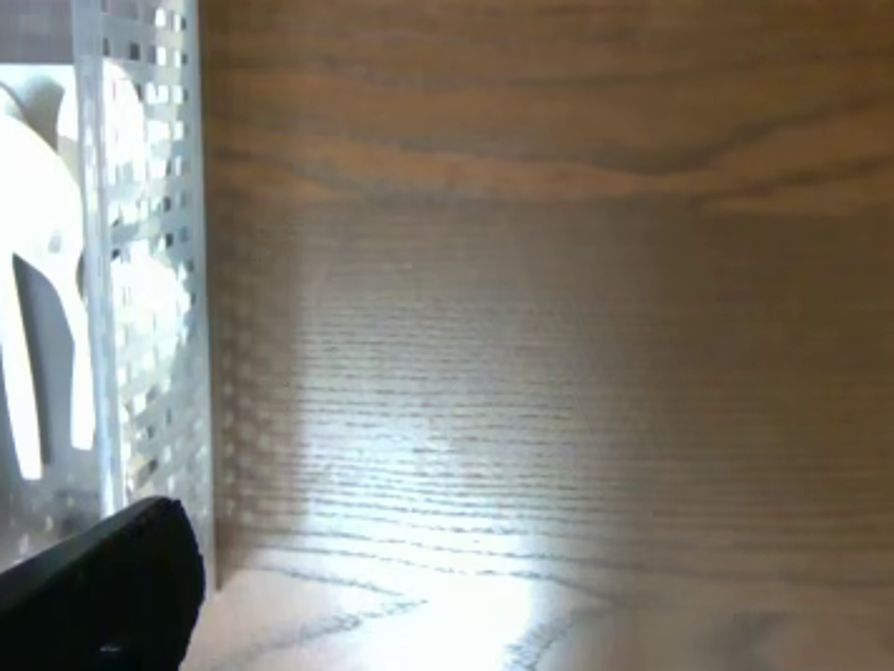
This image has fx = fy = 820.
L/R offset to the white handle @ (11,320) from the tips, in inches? Left 9.3 inches.
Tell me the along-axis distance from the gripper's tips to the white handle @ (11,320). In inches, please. 8.9 inches.
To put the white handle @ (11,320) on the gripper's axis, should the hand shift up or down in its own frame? Down.
